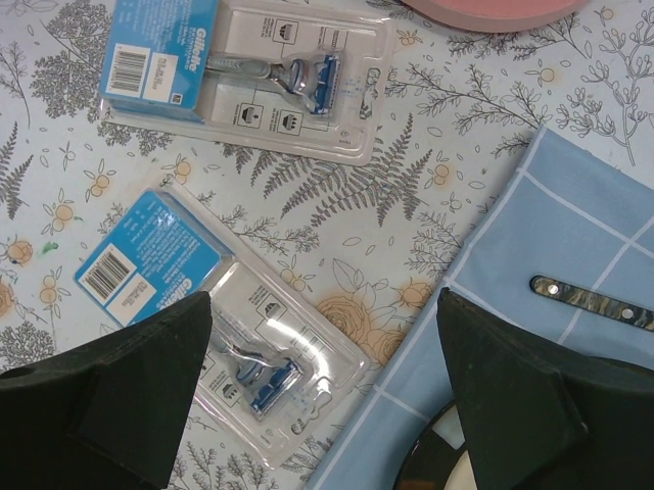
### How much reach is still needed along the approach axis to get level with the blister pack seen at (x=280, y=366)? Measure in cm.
2.9 centimetres

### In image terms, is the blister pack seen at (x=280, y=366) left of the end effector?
yes

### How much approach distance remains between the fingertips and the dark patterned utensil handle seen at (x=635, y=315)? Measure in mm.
45 millimetres

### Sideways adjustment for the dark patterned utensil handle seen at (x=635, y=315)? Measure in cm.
19.0 centimetres to the right

